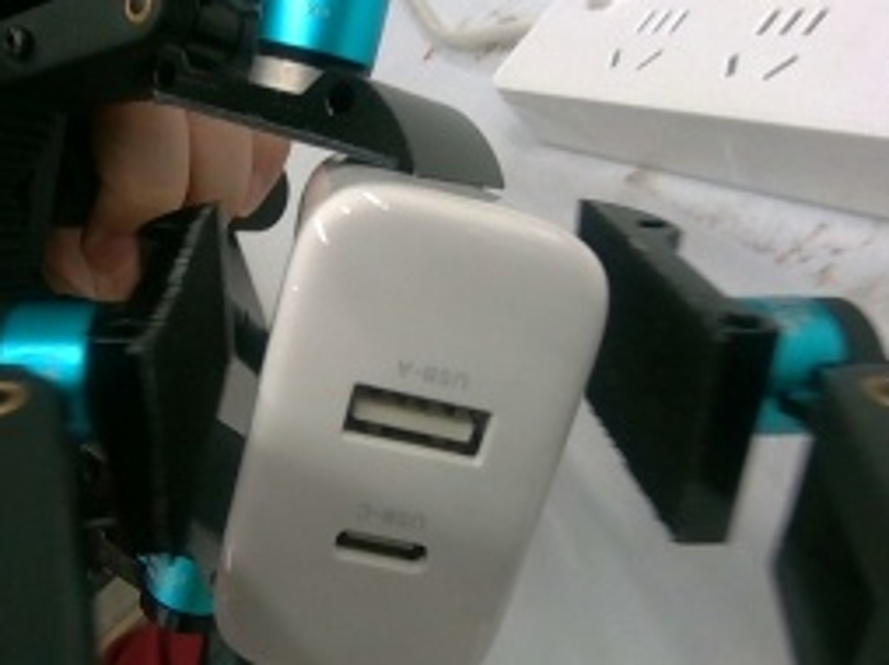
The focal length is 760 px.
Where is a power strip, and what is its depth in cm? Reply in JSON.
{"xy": [806, 43], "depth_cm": 17.7}
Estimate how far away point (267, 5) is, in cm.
9.7
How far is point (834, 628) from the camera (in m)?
0.071
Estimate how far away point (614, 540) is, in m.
0.171
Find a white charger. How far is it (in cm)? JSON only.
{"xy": [446, 295], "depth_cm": 7.8}
